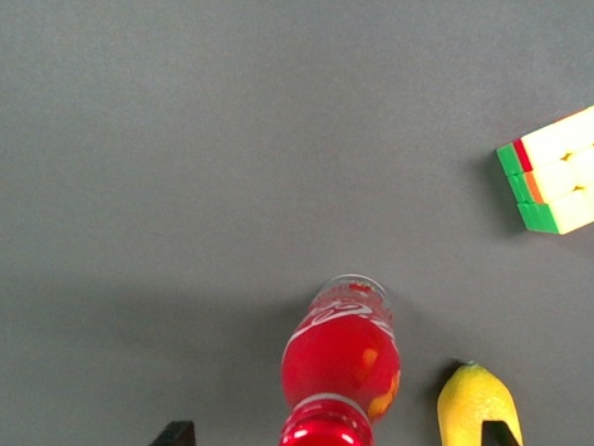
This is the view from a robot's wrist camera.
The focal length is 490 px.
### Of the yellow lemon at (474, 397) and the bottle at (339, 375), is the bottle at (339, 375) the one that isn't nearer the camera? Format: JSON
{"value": "no"}

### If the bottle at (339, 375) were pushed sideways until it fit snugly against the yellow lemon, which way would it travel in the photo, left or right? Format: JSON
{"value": "right"}

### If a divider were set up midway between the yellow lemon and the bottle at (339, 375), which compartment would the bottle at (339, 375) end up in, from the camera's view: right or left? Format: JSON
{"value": "left"}

